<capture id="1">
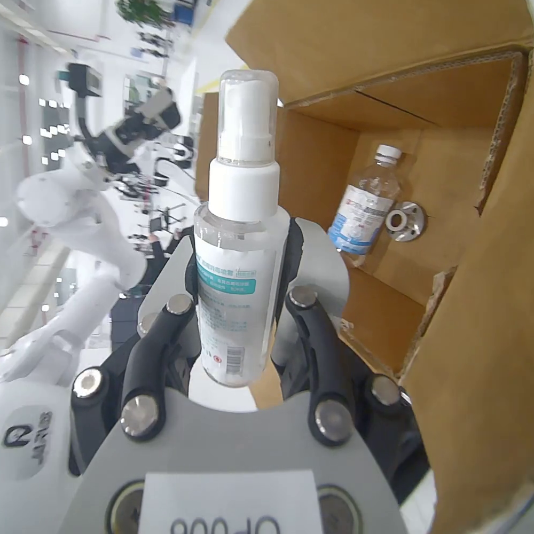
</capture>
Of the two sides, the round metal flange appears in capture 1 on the right.
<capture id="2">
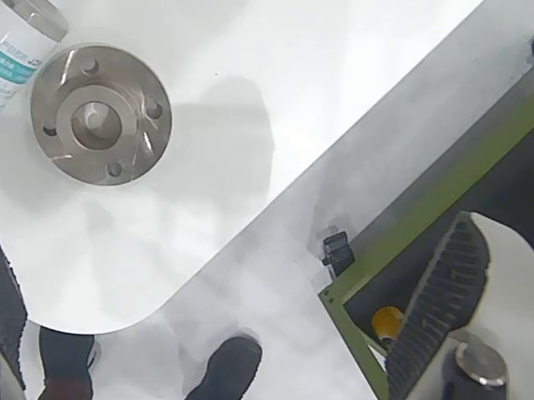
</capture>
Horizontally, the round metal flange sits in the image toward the left.
